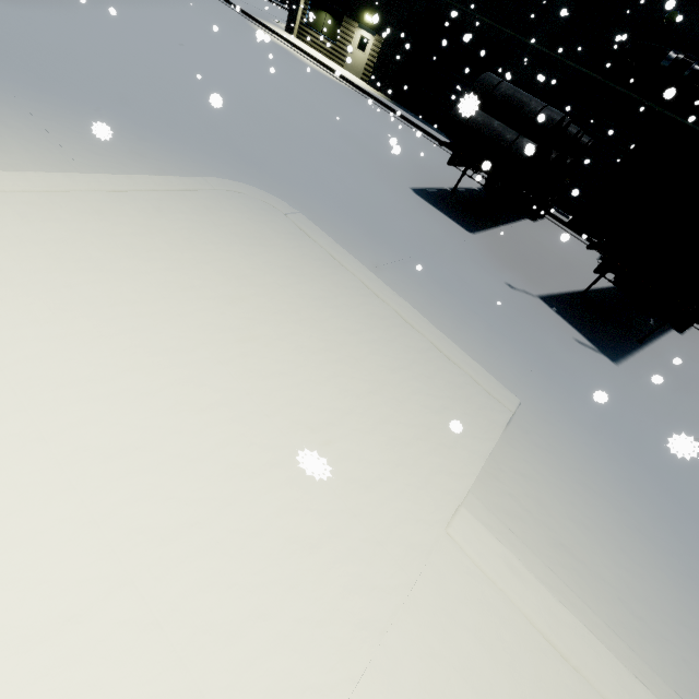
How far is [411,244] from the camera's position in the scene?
7.40 meters

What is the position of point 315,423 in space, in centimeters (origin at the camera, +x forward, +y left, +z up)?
(301, 30, -64)

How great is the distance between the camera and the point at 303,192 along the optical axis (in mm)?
6988

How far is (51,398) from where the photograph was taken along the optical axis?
2305 mm

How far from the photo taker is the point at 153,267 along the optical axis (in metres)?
3.49

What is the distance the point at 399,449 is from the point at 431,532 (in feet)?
2.32

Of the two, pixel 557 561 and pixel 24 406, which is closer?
pixel 24 406

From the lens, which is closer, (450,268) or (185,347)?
(185,347)

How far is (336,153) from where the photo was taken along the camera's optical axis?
32.2 feet

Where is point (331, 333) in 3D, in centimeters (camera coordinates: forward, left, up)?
(390, 20, 18)

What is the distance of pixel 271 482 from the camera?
8.20 feet

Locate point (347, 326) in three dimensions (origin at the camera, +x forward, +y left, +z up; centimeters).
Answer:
(411, 2, 28)

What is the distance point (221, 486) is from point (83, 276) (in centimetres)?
226

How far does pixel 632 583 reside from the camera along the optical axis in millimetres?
3525

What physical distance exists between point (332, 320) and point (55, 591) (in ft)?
10.0

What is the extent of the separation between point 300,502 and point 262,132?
29.3 feet

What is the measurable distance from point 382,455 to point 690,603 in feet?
12.3

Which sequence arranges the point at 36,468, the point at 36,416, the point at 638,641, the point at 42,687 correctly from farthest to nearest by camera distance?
the point at 638,641 > the point at 36,416 > the point at 36,468 > the point at 42,687

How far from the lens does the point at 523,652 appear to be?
7.84 ft

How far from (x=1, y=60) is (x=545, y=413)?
1030 cm

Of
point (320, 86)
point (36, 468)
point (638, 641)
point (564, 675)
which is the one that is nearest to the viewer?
point (36, 468)

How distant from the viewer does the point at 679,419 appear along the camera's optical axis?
6750 millimetres

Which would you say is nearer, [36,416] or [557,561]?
[36,416]
